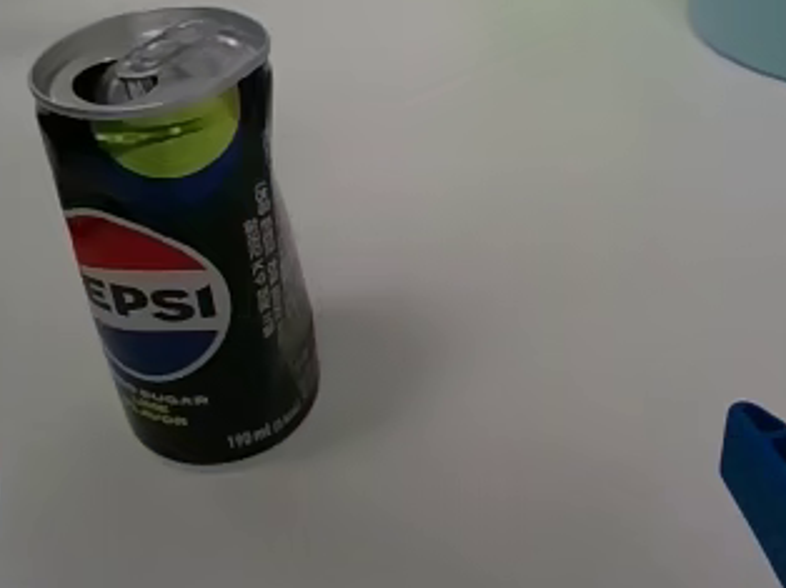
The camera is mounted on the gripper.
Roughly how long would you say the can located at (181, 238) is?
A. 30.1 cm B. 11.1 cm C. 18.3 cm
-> B
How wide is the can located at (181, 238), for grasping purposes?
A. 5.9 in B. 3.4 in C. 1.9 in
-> C
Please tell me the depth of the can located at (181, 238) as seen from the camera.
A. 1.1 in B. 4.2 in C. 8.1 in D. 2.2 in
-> C
